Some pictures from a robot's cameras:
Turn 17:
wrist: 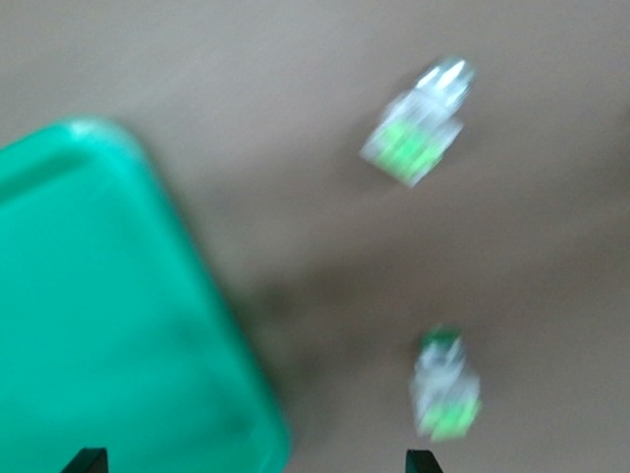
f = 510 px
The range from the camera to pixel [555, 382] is 37.1 centimetres.
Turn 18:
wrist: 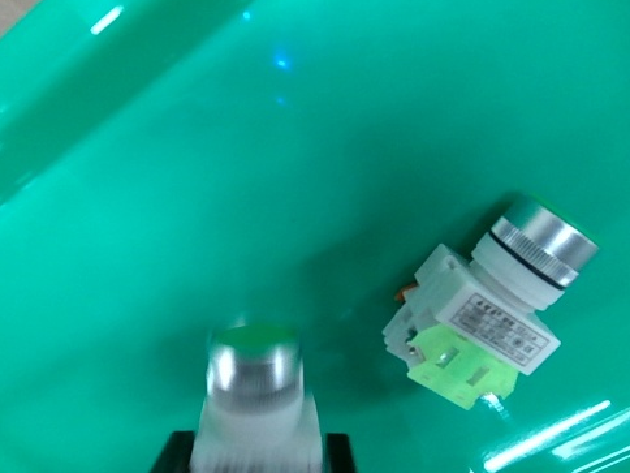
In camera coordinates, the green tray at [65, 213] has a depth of 16.1 centimetres.
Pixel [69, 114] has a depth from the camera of 14.6 centimetres.
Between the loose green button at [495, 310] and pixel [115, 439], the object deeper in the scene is pixel [115, 439].
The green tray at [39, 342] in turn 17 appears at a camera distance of 32.9 centimetres.
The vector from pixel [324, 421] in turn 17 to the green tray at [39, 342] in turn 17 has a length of 20.8 centimetres.
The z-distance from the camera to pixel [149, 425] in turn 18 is 19.2 centimetres.
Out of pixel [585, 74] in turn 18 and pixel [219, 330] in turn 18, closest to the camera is pixel [585, 74] in turn 18.
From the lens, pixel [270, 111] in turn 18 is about 15.3 centimetres away.
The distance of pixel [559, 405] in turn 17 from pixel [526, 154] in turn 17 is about 19.2 centimetres.
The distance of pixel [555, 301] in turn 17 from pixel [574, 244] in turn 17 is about 4.2 centimetres.
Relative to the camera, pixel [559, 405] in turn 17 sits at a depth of 37.7 centimetres.
